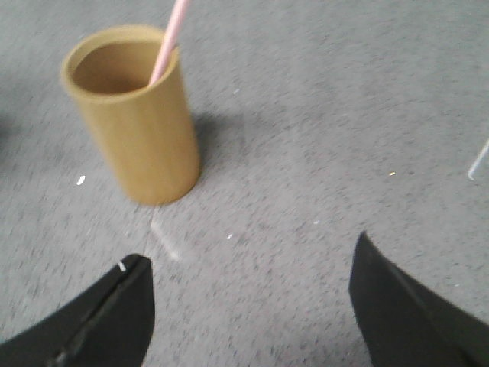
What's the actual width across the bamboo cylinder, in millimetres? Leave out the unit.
76
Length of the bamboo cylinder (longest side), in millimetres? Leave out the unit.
149
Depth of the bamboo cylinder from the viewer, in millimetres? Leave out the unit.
269
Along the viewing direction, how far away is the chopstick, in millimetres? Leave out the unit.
263
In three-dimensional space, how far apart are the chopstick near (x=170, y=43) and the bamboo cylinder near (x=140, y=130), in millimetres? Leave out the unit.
64
